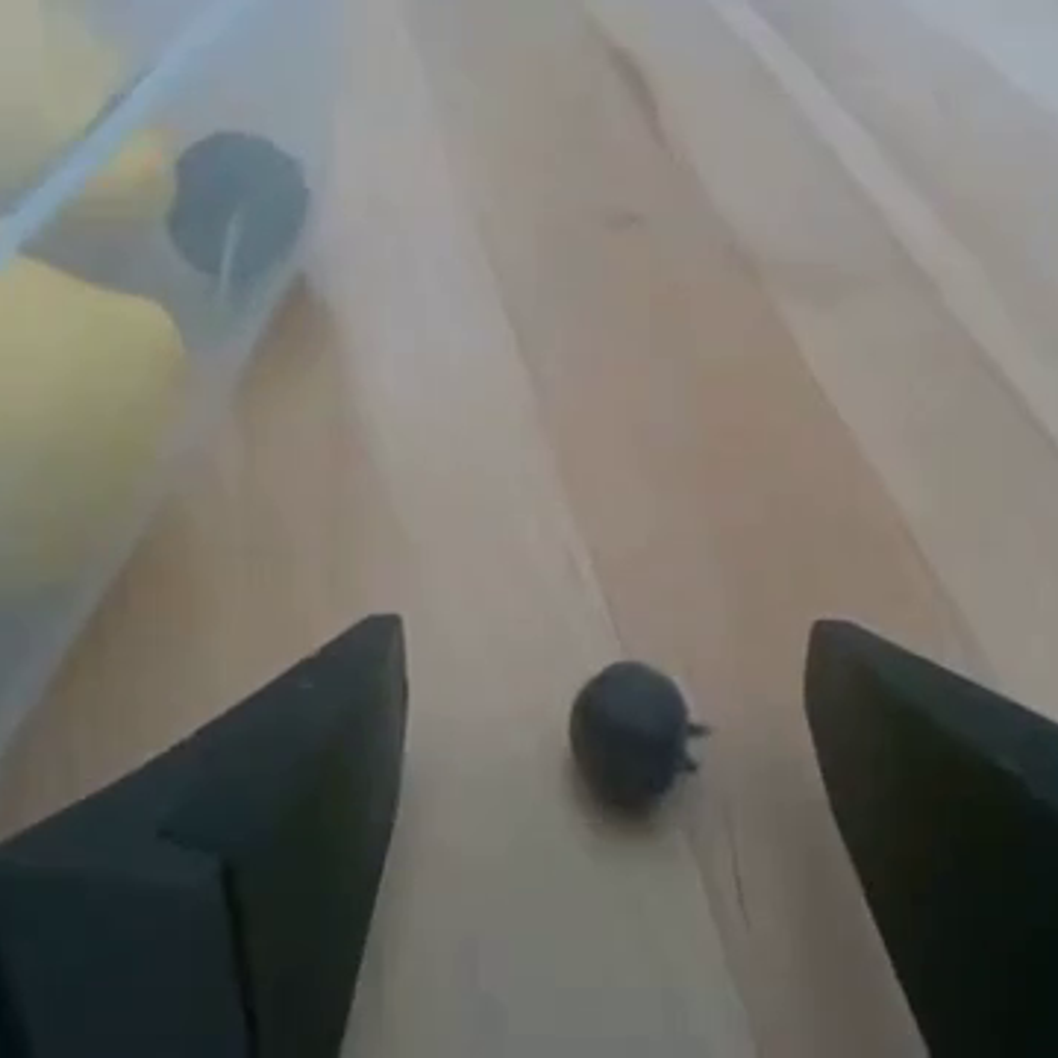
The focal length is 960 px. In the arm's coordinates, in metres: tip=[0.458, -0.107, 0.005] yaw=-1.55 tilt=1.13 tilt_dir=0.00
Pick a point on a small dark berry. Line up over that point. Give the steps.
Small dark berry: at (633, 730)
Going straight down, the gripper lands at: (587, 739)
Offset right in the image: about 0.006 m
Offset up in the image: about 0.000 m
Image right, in the arm's axes = (cos(yaw), sin(yaw)) = (cos(-1.55), sin(-1.55)) = (0.021, -1.000)
Image up, in the arm's axes = (-sin(yaw), cos(yaw)) = (1.000, 0.021)
Move = offset right * image right + offset up * image up = 0.006 * (0.021, -1.000) + 0.000 * (1.000, 0.021) = (0.000, -0.006) m
Target = tip + move = (0.458, -0.107) + (0.000, -0.006) = (0.458, -0.113) m
Length of the move = sqrt(0.000^2 + (-0.006)^2) = 0.006 m
Lined up already (within 0.02 m)? 0.006 < 0.02, so yes
